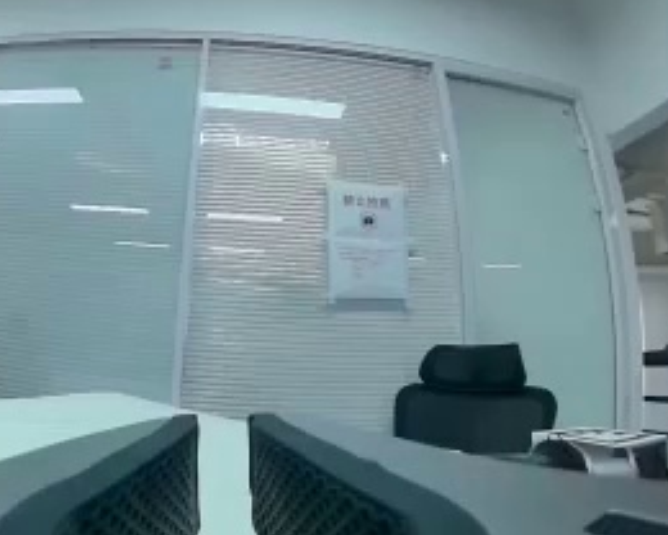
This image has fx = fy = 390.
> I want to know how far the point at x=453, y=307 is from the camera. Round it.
About 1.6 m.
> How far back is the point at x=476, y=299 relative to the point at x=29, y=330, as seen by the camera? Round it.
About 0.5 m.
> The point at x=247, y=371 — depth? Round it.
I'd say 1.3 m.
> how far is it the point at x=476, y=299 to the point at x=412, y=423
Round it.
Approximately 0.6 m.
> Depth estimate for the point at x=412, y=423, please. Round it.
I'd estimate 1.3 m.
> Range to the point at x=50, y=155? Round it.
It's roughly 1.2 m from the lens.
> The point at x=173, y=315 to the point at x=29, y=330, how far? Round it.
Approximately 0.5 m.
